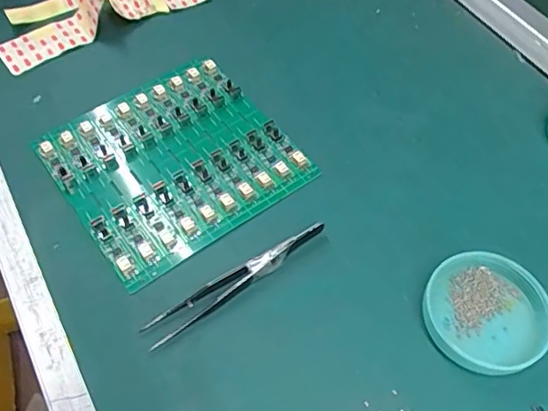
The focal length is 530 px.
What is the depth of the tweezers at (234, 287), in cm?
29.9
